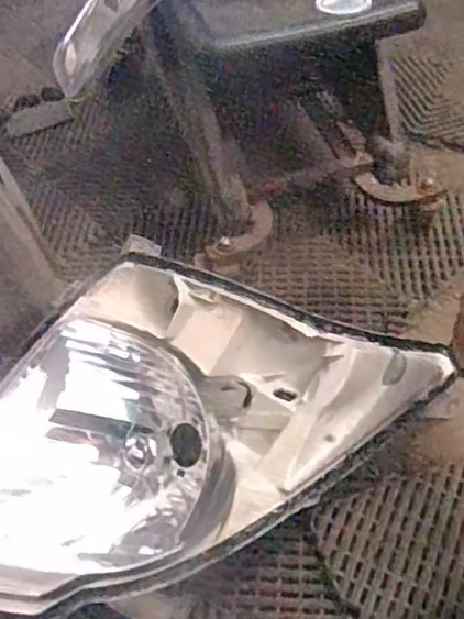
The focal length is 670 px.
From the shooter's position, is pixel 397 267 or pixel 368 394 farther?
pixel 397 267

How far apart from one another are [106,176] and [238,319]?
41.3cm

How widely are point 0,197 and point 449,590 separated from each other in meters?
0.586

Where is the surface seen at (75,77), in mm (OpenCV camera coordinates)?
(-175, -260, 747)

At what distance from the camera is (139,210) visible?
3.113 feet

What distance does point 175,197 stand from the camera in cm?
94.6

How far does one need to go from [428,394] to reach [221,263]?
27.0 centimetres

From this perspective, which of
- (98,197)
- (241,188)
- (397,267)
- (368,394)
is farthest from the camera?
(98,197)

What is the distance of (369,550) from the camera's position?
643mm

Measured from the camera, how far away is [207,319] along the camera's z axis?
0.621 metres

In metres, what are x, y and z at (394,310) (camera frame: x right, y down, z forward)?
(0.200, 0.001, 0.827)

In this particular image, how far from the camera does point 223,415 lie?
2.121 feet

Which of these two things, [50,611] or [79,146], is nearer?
[50,611]

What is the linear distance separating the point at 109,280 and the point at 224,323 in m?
0.118

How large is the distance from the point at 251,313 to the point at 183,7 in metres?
0.365

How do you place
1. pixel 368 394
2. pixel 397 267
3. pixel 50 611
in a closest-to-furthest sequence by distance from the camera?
1. pixel 50 611
2. pixel 368 394
3. pixel 397 267

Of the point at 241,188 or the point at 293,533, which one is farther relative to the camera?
the point at 241,188

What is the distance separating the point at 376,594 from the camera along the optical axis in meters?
0.621

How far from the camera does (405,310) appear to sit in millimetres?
825

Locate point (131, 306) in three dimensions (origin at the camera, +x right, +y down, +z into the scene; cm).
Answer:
(-9.5, -0.4, 64.3)

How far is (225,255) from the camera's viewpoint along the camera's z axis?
2.542ft

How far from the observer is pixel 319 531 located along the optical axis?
654 millimetres

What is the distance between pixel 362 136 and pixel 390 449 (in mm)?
376
